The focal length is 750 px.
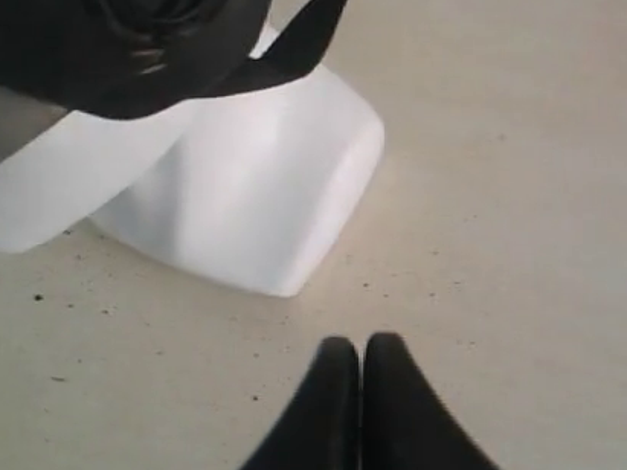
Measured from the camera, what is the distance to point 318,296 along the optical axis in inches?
17.03

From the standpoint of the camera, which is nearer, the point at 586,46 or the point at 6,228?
the point at 6,228

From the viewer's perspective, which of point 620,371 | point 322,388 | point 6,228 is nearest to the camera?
point 322,388

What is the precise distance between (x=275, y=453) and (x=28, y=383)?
392 mm

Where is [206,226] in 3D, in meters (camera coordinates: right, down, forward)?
(-0.055, -0.005, 0.393)

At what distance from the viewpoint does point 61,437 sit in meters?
0.425

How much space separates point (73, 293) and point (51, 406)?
0.211 feet

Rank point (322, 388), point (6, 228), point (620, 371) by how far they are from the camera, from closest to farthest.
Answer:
point (322, 388), point (6, 228), point (620, 371)

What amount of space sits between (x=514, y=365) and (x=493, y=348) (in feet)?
0.046

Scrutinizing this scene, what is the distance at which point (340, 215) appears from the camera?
436 mm

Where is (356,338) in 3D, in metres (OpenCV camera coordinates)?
(0.024, 0.057, 0.419)

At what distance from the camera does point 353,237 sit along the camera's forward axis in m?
0.443

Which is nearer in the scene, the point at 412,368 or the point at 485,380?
the point at 412,368

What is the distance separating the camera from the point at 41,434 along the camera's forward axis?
42.8cm

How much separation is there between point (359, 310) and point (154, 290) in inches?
4.75

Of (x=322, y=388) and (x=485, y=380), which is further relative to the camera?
(x=485, y=380)

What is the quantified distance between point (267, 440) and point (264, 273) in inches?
12.98

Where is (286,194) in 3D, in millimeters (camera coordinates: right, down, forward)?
(-15, -22, 408)

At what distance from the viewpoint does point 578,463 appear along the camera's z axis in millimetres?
377

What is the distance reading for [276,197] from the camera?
0.406m

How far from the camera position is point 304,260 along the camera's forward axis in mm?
422

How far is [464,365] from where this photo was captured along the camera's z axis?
1.323ft

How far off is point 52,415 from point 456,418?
21.9 centimetres
